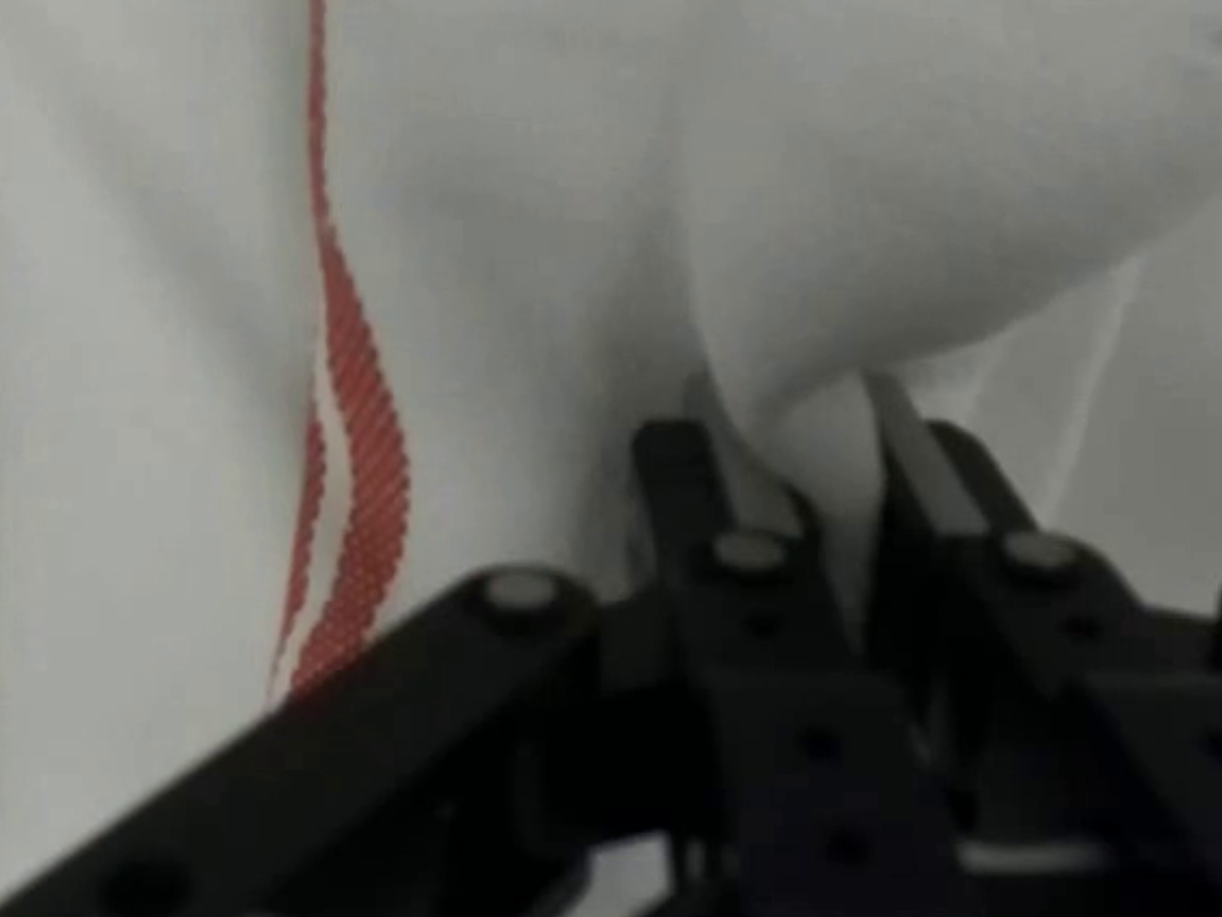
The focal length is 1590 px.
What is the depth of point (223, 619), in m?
0.219
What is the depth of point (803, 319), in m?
0.151
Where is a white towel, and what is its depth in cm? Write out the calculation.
Location: (818, 22)
Opposite edges: (313, 149), (1214, 193)
Apparent size = sqrt((1214 - 313)**2 + (193 - 149)**2) = 902 px
Physical size ~ 8.9 cm
Distance from the camera = focal length * physical size / apparent size = 1590 * 8.9 / 902 = 15.7 cm
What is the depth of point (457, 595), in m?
0.121
